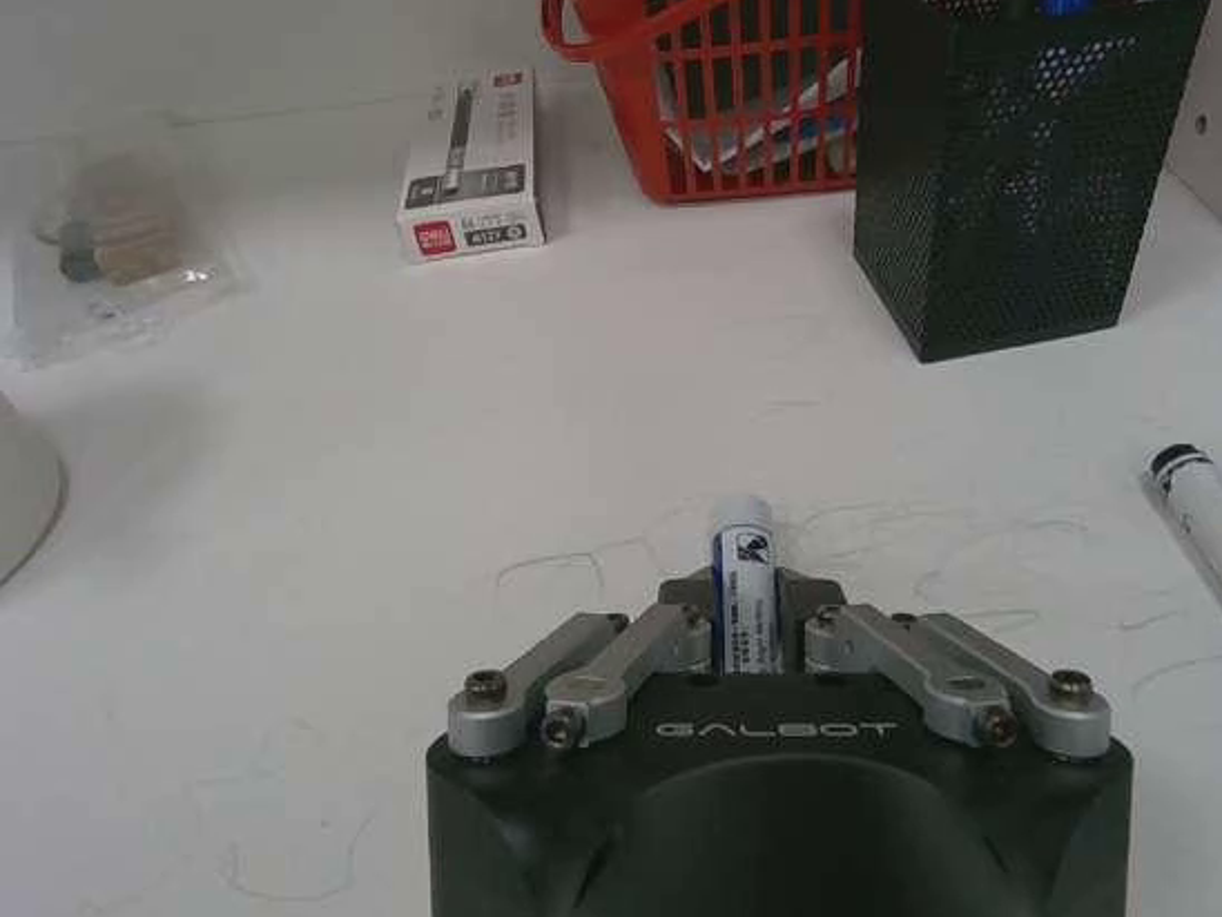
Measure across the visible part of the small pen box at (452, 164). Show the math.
Real span ≈ 5.8 cm
Opposite edges: (407, 168), (536, 159)
Apparent span = √((536 − 407)² + (168 − 159)²) = 129 px
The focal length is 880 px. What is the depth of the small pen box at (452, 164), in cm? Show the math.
Distance from the camera = focal length × real span ÷ apparent span = 880 × 5.8 ÷ 129 = 39.6 cm
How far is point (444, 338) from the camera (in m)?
0.328
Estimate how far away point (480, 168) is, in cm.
37.9
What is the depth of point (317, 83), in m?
0.495
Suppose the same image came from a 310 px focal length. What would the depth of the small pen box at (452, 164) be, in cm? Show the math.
Distance from the camera = focal length × real span ÷ apparent span = 310 × 5.8 ÷ 129 = 13.9 cm
